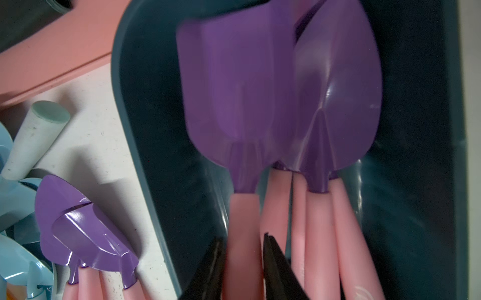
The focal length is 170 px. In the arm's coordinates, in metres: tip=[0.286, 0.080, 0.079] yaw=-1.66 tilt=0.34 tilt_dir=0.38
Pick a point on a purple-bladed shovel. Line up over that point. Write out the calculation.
Purple-bladed shovel: at (338, 66)
Where the gripper would land: (242, 244)
Offset right in the picture ≈ 0.052 m
Offset up in the picture ≈ 0.094 m
Picture right, in the arm's axes = (cos(yaw), sin(yaw)) = (cos(-1.66), sin(-1.66)) = (-0.089, -0.996)
Picture up, in the arm's axes = (-sin(yaw), cos(yaw)) = (0.996, -0.089)
Move = offset right · picture right + offset up · picture up = 0.052 · (-0.089, -0.996) + 0.094 · (0.996, -0.089) = (0.089, -0.060) m
Goal = tip + move = (0.286, 0.080) + (0.089, -0.060) = (0.375, 0.020) m
Length of the move = √(0.089² + (-0.060)²) = 0.107 m
Lined up to begin with (within 0.02 m)? 0.107 ≥ 0.02, so no
